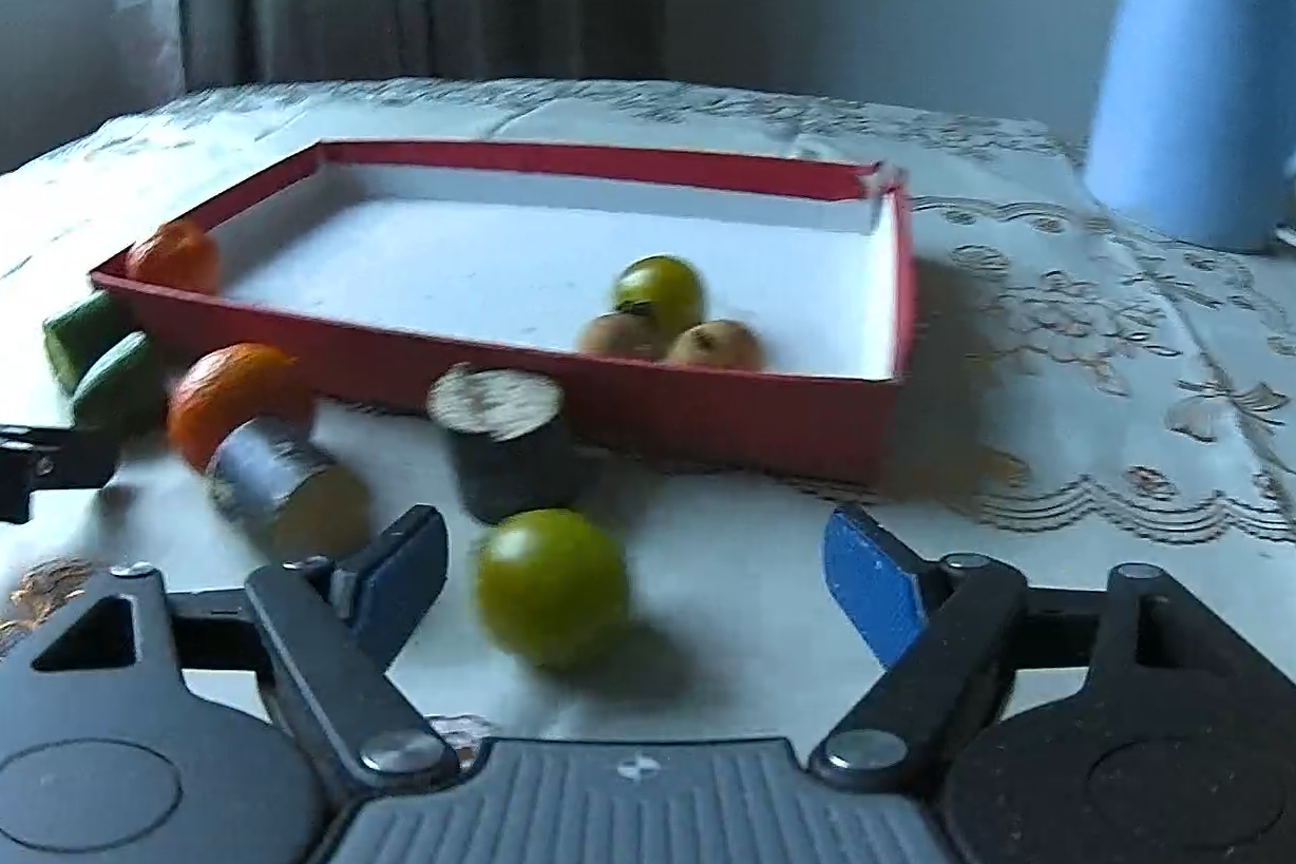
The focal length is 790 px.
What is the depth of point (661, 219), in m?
0.38
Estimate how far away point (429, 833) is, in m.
0.05
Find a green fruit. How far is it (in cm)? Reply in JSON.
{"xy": [551, 588], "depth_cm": 15.2}
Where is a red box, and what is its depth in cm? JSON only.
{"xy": [387, 264], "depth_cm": 34.5}
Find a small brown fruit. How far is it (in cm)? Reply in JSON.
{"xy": [727, 345], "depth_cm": 23.9}
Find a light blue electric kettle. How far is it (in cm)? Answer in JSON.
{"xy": [1197, 145], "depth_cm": 37.3}
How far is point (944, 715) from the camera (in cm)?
6.1
